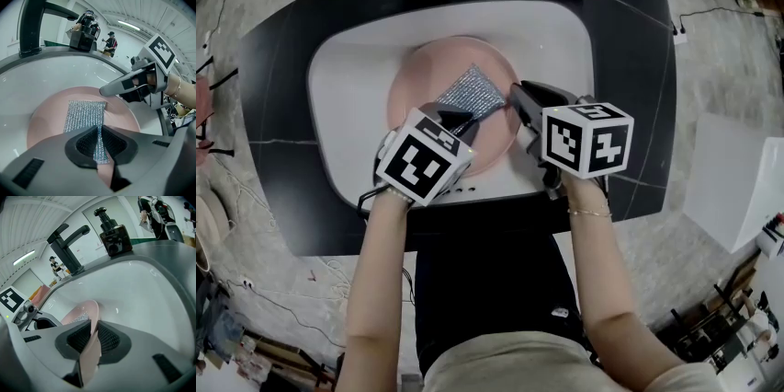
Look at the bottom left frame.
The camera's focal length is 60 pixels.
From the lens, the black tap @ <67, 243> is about 134 millimeters away.
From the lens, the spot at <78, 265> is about 205 millimeters away.
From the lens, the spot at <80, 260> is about 2367 millimeters away.
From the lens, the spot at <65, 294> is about 273 millimeters away.
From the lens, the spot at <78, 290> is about 226 millimeters away.
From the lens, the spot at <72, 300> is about 277 millimeters away.
